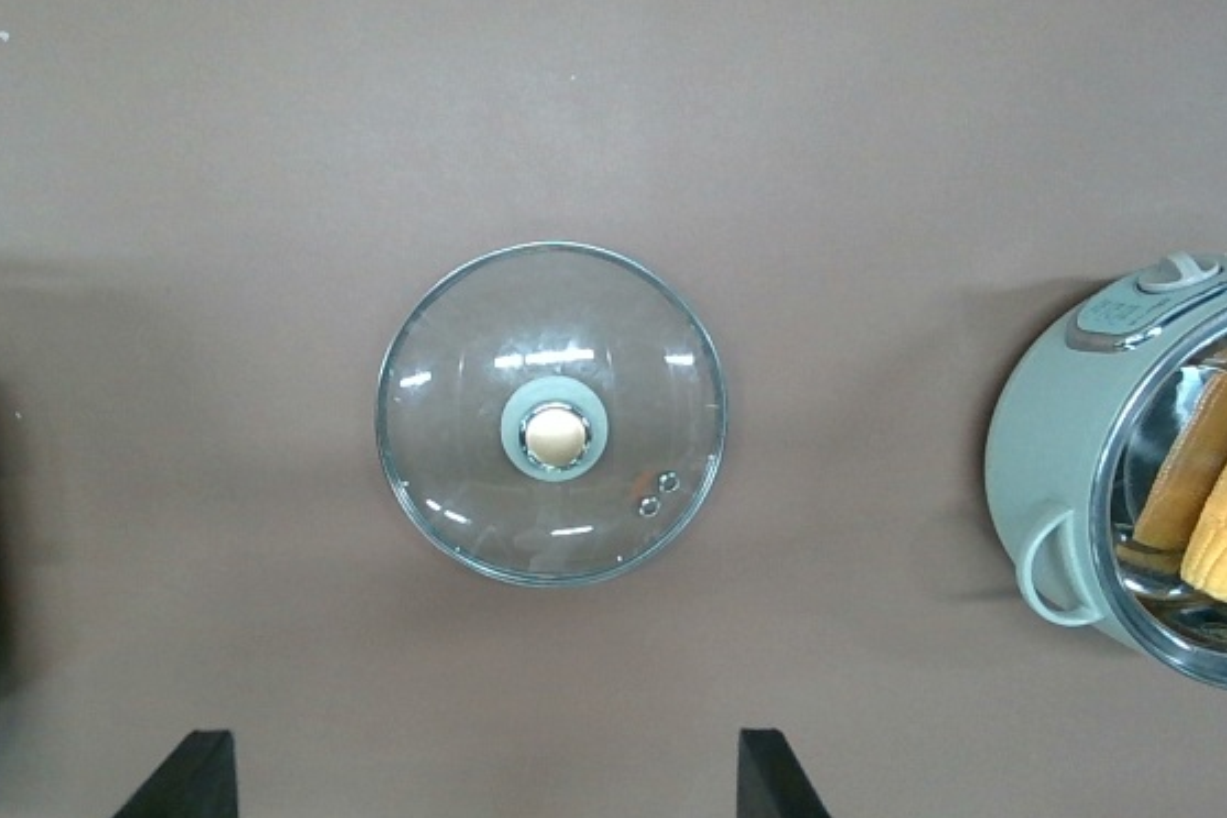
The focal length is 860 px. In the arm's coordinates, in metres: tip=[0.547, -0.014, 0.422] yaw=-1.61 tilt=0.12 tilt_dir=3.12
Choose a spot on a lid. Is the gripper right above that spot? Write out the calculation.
Lid: pixel (553, 401)
Spot straight below the gripper: (525, 395)
Offset right in the picture ≈ 0.017 m
Offset up in the picture ≈ -0.003 m
Picture right, in the arm's axes = (cos(yaw), sin(yaw)) = (cos(-1.61), sin(-1.61)) = (-0.039, -0.999)
Picture up, in the arm's axes = (-sin(yaw), cos(yaw)) = (0.999, -0.039)
Move = offset right × picture right + offset up × picture up = 0.017 × (-0.039, -0.999) + (-0.003) × (0.999, -0.039) = (-0.004, -0.017) m
Target = tip + move = (0.547, -0.014) + (-0.004, -0.017) = (0.543, -0.031) m
Length of the move = √((-0.004)² + (-0.017)²) = 0.017 m
Lined up (within 0.02 m)? 0.017 < 0.02, so yes
